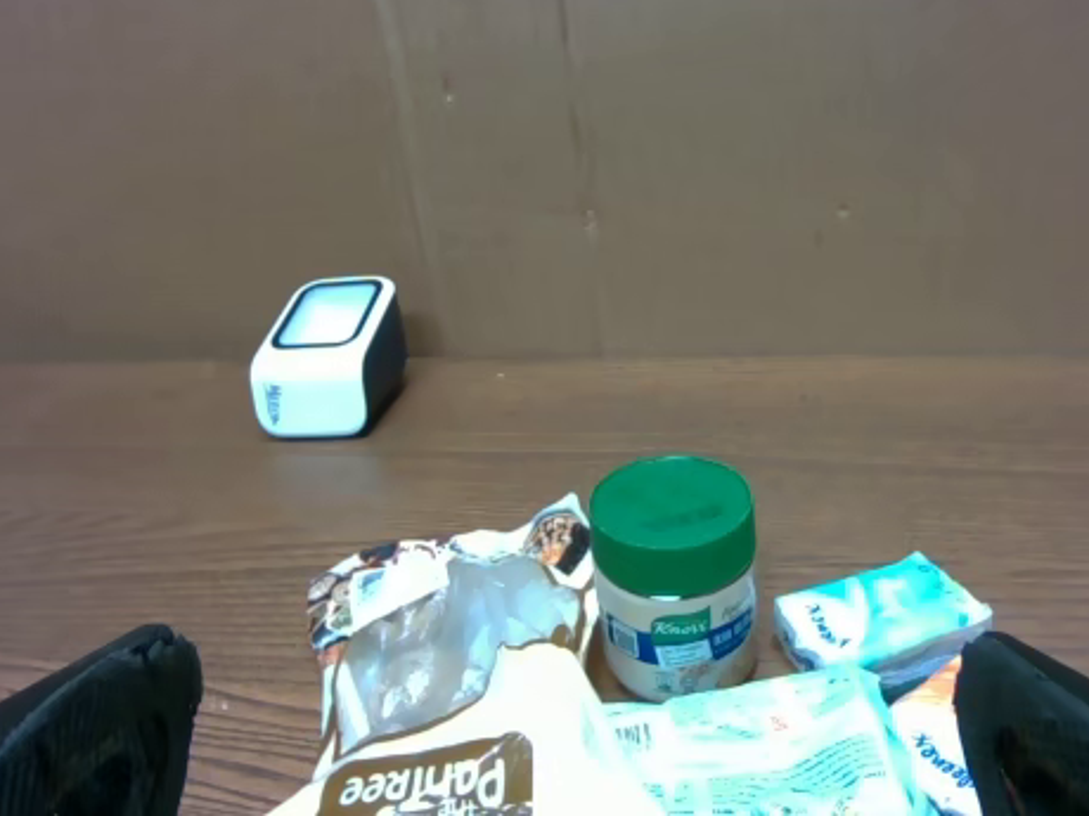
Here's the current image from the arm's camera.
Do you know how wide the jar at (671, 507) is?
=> 6.0 cm
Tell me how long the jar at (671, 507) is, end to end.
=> 9.3 cm
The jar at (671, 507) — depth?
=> 29.8 cm
